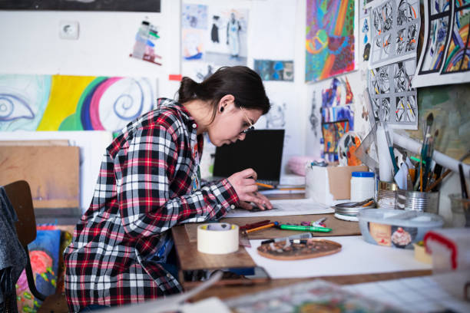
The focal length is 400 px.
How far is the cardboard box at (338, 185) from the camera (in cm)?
132.1
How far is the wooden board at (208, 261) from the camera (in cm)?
76.3
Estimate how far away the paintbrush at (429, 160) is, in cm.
95.1
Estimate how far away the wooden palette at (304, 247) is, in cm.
80.8
